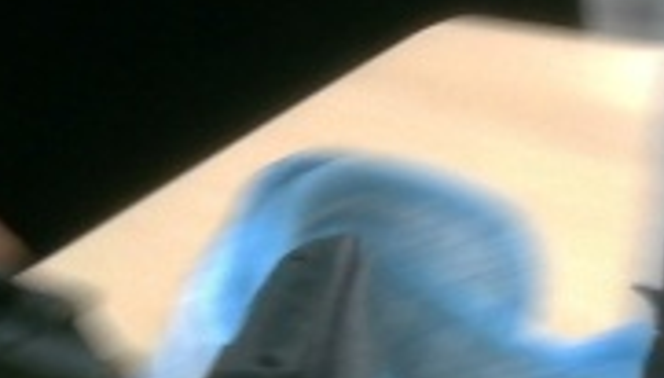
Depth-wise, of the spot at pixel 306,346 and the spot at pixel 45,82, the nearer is the spot at pixel 306,346.
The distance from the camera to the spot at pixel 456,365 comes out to 0.150 meters.
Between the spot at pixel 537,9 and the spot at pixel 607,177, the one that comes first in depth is the spot at pixel 607,177.
